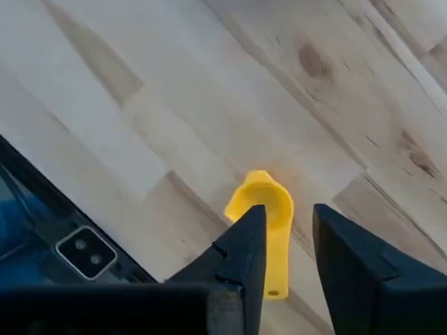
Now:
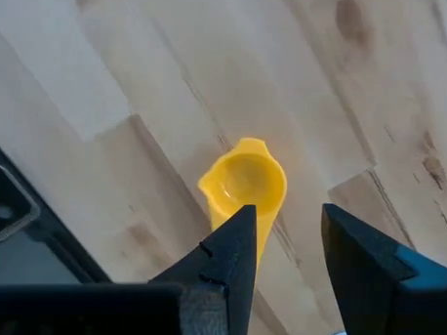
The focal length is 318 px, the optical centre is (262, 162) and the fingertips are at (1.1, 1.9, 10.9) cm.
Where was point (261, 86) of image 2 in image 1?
[256, 128]
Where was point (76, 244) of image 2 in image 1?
[148, 277]
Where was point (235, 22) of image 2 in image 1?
[225, 87]
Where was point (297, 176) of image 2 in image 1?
[301, 192]
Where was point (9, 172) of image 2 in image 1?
[93, 230]
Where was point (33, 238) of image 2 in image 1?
[117, 276]
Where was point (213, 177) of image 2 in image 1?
[234, 206]
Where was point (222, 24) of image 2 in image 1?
[216, 91]
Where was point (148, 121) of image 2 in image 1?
[181, 174]
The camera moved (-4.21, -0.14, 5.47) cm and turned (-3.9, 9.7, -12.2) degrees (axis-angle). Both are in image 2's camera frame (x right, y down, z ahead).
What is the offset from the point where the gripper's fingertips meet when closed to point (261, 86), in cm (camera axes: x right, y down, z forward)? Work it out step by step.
Same point in image 1: (256, 128)
Lens distortion: small
Corrected for the turn = (256, 128) rotated by (3.9, -9.7, 12.2) degrees = (211, 99)
Shift in x = 211 - 261 = -50 px
Pixels from centre = 211 - 262 = -51 px
Depth = (focal length · move right - pixels from centre · move ahead) / shift = (318 · (-4.21) - (-51) · 5.47) / (-50) = (-1338.78 - (-278.97)) / (-50) = -1059.81 / (-50) = 21.2 cm
Right of the camera = (x - centre x) · depth / focal length = (261 - 262) · 21.2 / 318 = -0.1 cm
Down from the camera = (y - centre y) · depth / focal length = (86 - 162) · 21.2 / 318 = -5.1 cm
Offset = (right, down, depth) - fingertips = (-0.1, -5.1, 21.2) - (1.1, 1.9, 10.9) = (-1.2, -7.0, 10.3) cm
Between the fingers? no
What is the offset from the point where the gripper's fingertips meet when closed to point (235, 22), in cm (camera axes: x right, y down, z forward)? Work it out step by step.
Same point in image 1: (225, 87)
Lens distortion: small
Corrected for the turn = (225, 87) rotated by (3.9, -9.7, 12.2) degrees = (188, 49)
Shift in x = 188 - 235 = -47 px
Pixels from centre = 188 - 262 = -74 px
Depth = (focal length · move right - pixels from centre · move ahead) / shift = (318 · (-4.21) - (-74) · 5.47) / (-47) = (-1338.78 - (-404.78)) / (-47) = -934 / (-47) = 19.9 cm
Right of the camera = (x - centre x) · depth / focal length = (235 - 262) · 19.9 / 318 = -1.7 cm
Down from the camera = (y - centre y) · depth / focal length = (22 - 162) · 19.9 / 318 = -8.8 cm
Offset = (right, down, depth) - fingertips = (-1.7, -8.8, 19.9) - (1.1, 1.9, 10.9) = (-2.8, -10.7, 9.0) cm
Between the fingers? no
